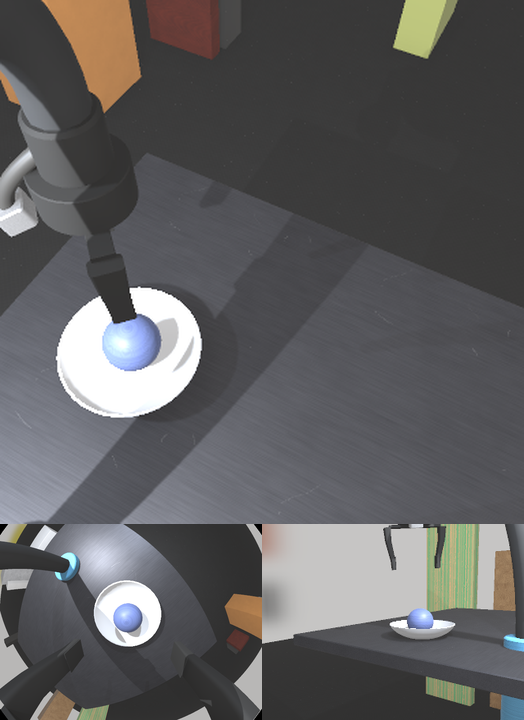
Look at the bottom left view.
What's the distance between the ball at (127, 617) and the bowl at (121, 597), in centimeters? Tell me briefly.
Looks like 7.9 cm.
Between the bowl at (121, 597) and the ball at (127, 617), which is nearer the lens? Tell me briefly.
The ball, by the look of it.
Give the 3D distance separating pixel (174, 527) and pixel (102, 702). Answer in centimeters. Tell me briefly.
Roughly 194.6 cm in a straight line.
is pixel (102, 702) behind pixel (97, 674) depth-wise
Yes or no?
yes
distance from camera to pixel (147, 707), in centimeters? Answer in a sentence.
It's 179.5 cm away.
Which is at less depth: pixel (165, 596) or pixel (174, 527)? Answer in a sentence.
It's pixel (165, 596).
